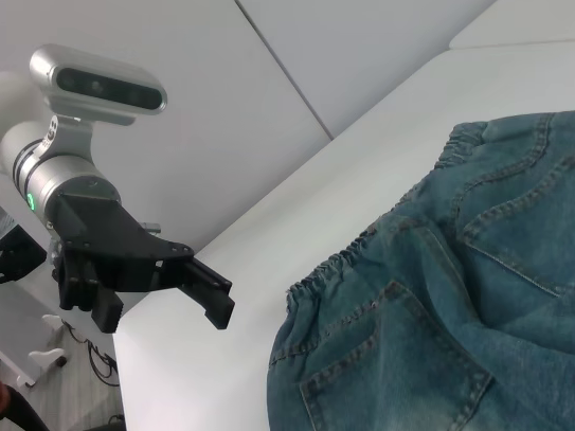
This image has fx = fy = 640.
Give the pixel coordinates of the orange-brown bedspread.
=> Can't see any orange-brown bedspread.
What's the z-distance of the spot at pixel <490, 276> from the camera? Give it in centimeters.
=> ~41.2 cm.
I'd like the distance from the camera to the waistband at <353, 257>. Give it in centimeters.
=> ~54.3 cm.
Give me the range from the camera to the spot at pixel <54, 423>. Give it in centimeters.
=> ~212.1 cm.
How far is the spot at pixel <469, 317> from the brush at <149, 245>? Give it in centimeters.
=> No brush in view.
